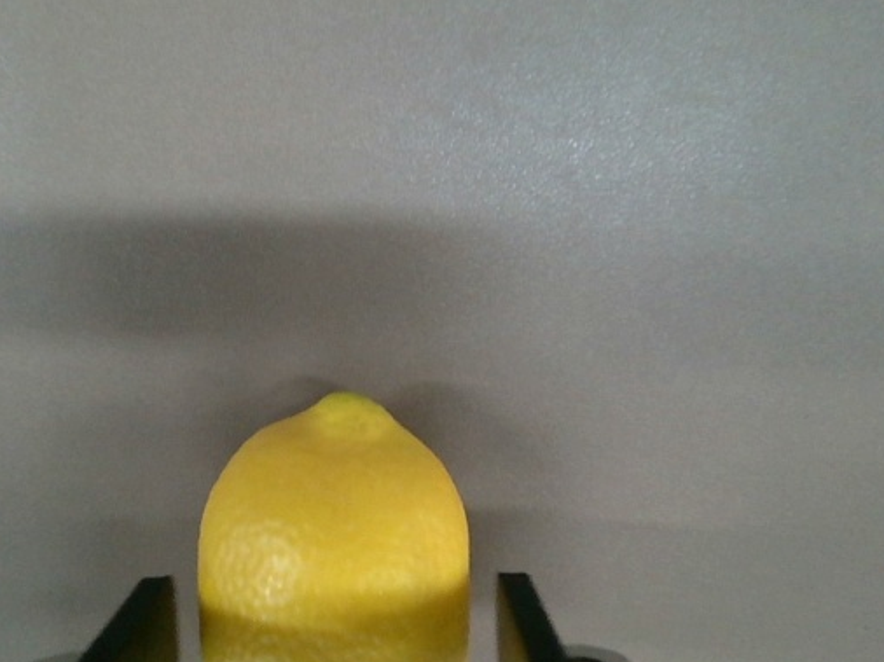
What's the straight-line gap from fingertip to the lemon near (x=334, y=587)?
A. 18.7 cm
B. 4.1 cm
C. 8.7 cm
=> B. 4.1 cm
